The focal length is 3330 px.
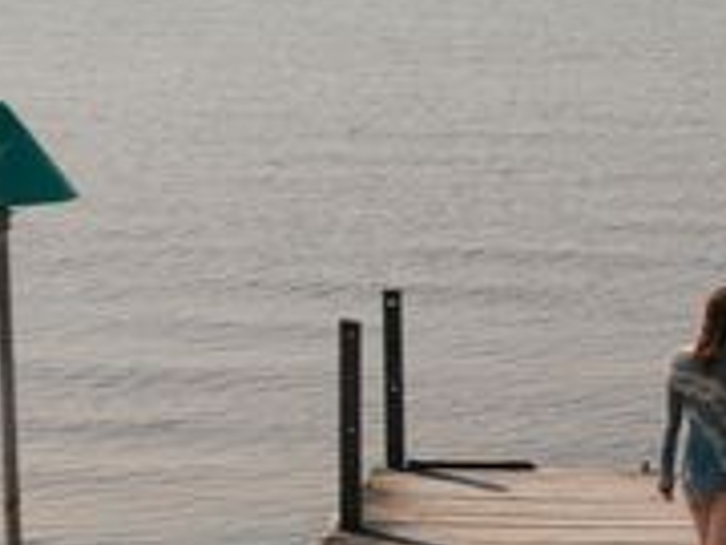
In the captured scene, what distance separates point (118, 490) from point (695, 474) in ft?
68.7

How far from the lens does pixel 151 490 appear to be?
1412 inches

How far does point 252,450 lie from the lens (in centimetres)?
3809

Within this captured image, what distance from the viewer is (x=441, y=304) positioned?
1873 inches

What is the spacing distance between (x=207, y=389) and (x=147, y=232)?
525 inches

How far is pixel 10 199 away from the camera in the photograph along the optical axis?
15439 millimetres

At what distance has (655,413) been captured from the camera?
129 ft

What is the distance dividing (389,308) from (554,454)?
1734 cm

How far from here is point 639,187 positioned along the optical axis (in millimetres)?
59218

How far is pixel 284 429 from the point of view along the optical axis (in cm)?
3922

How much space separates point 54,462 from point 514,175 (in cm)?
2479

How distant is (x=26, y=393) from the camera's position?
41.3 m

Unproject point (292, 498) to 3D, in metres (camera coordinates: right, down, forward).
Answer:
(-0.73, 2.39, 35.50)

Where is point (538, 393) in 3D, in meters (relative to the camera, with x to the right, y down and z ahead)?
(2.15, 1.49, 41.03)

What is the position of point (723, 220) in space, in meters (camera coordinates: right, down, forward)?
(5.94, -0.87, 54.79)

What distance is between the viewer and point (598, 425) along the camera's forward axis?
128 feet
